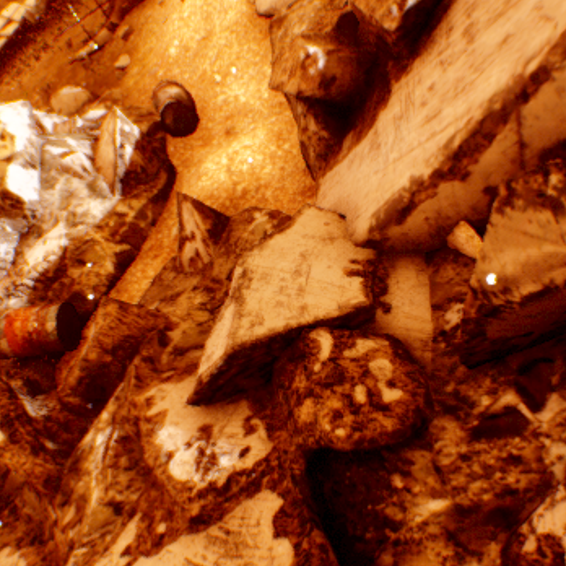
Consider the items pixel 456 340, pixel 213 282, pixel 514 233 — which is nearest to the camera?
pixel 514 233

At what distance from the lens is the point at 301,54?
482cm

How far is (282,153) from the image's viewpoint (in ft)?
21.8

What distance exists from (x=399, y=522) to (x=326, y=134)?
13.0ft

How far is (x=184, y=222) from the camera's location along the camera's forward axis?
18.9 ft

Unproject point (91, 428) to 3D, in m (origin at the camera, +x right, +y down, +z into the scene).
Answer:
(-1.66, 1.29, 4.63)

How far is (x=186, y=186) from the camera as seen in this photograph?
6.91 meters

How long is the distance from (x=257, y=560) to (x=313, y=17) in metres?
6.02

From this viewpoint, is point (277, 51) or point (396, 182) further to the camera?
point (277, 51)

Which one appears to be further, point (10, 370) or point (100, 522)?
point (10, 370)

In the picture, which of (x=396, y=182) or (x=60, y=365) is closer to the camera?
(x=396, y=182)

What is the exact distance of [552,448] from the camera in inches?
112

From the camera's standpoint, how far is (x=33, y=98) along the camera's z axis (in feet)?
39.4

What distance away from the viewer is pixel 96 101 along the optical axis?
10.0 metres

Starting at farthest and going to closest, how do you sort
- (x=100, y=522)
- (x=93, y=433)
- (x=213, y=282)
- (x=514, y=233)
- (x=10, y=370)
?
(x=10, y=370)
(x=213, y=282)
(x=93, y=433)
(x=100, y=522)
(x=514, y=233)

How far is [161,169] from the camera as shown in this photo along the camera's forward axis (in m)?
6.94

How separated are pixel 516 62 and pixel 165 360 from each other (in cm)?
364

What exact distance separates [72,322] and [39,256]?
1109 mm

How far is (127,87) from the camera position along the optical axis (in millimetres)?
9730

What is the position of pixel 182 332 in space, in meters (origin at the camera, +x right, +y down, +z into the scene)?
(-0.94, 0.49, 5.02)

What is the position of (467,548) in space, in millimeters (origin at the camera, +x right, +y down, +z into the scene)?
(1039, 1494, 2790)

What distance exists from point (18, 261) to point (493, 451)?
20.3 ft

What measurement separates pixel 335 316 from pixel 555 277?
1599 millimetres
